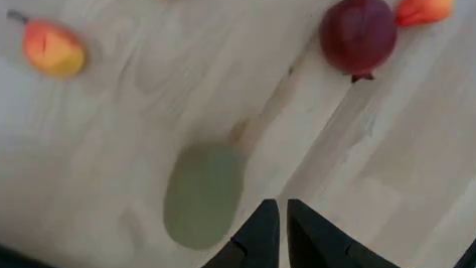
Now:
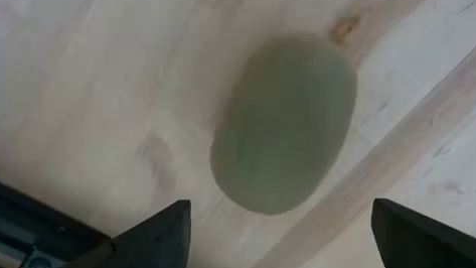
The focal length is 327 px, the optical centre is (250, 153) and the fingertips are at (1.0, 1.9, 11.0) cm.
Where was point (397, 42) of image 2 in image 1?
[273, 134]
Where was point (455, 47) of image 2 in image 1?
[310, 132]
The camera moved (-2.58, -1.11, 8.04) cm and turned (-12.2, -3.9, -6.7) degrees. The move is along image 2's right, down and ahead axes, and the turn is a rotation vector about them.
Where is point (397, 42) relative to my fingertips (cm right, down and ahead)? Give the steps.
In image 1: (273, 134)
Lens distortion: small
Without the rotation = (273, 134) rotated by (12.2, 3.9, 6.7) degrees = (303, 66)
Parallax in x = 303 - 397 = -94 px
Pixels from centre = 303 - 250 = 53 px
Depth = (focal length * move right - pixels from centre * move ahead) / parallax = (327 * (-2.58) - 53 * 8.04) / (-94) = (-843.66 - 426.12) / (-94) = -1269.78 / (-94) = 13.5 cm
Right of the camera = (x - centre x) * depth / focal length = (397 - 250) * 13.5 / 327 = 6.1 cm
Down from the camera = (y - centre y) * depth / focal length = (42 - 153) * 13.5 / 327 = -4.6 cm
From the fingertips = (right, down, depth) - fingertips = (6.1, -4.6, 13.5) - (1.0, 1.9, 11.0) = (5.1, -6.5, 2.5) cm
If I closed now, would that point be between the fingertips? no
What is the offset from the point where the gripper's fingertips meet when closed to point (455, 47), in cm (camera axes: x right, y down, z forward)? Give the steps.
In image 1: (310, 132)
Lens distortion: small
Without the rotation = (310, 132) rotated by (12.2, 3.9, 6.7) degrees = (342, 68)
Parallax in x = 342 - 455 = -113 px
Pixels from centre = 342 - 250 = 92 px
Depth = (focal length * move right - pixels from centre * move ahead) / parallax = (327 * (-2.58) - 92 * 8.04) / (-113) = (-843.66 - 739.68) / (-113) = -1583.34 / (-113) = 14.0 cm
Right of the camera = (x - centre x) * depth / focal length = (455 - 250) * 14.0 / 327 = 8.8 cm
Down from the camera = (y - centre y) * depth / focal length = (47 - 153) * 14.0 / 327 = -4.5 cm
From the fingertips = (right, down, depth) - fingertips = (8.8, -4.5, 14.0) - (1.0, 1.9, 11.0) = (7.8, -6.4, 3.0) cm
If I closed now, would that point be between the fingertips? no
